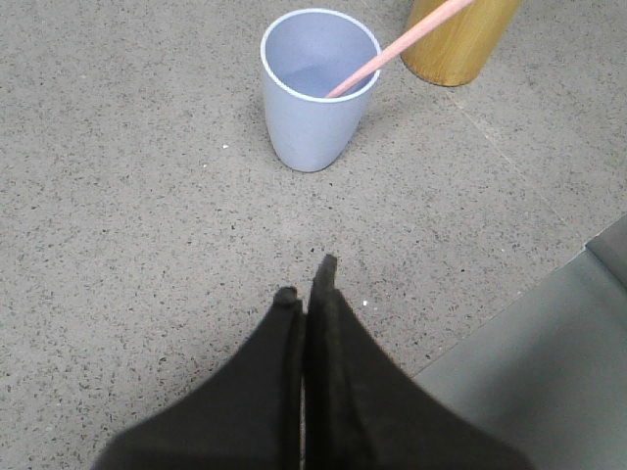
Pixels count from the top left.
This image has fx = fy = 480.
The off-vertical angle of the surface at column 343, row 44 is 5°.
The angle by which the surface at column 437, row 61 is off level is 90°.
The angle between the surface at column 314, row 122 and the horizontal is 82°.
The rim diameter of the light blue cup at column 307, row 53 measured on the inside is 73 mm.
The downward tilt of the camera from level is 65°.
